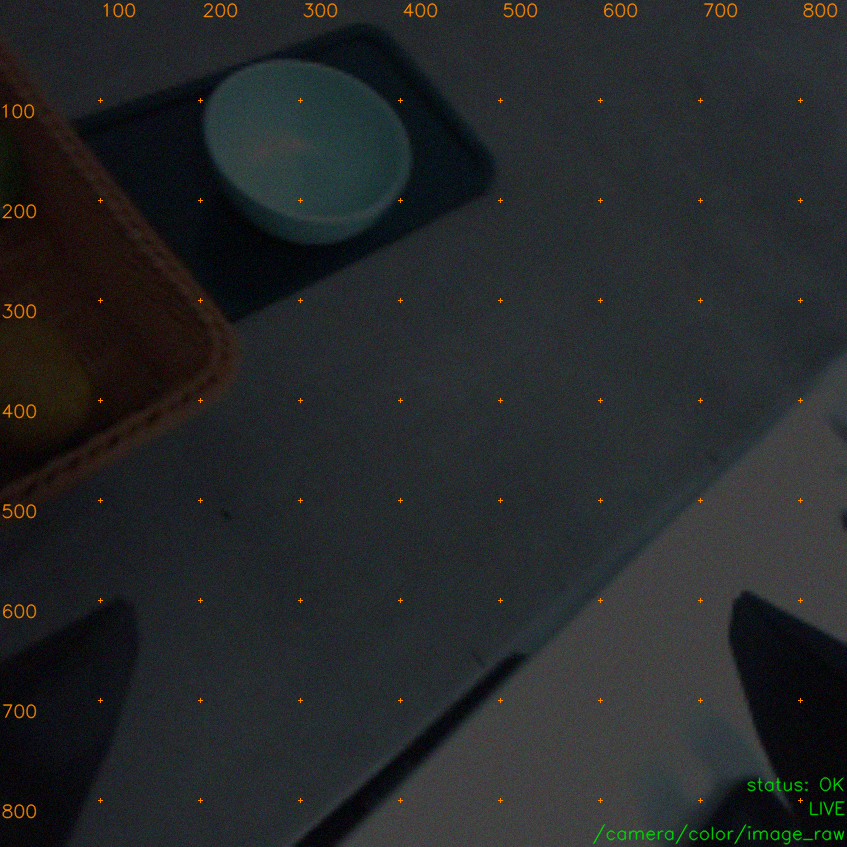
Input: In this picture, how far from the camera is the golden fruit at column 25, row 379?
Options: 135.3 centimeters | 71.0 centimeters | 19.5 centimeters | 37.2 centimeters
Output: 37.2 centimeters
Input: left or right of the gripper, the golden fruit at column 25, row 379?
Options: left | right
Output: left
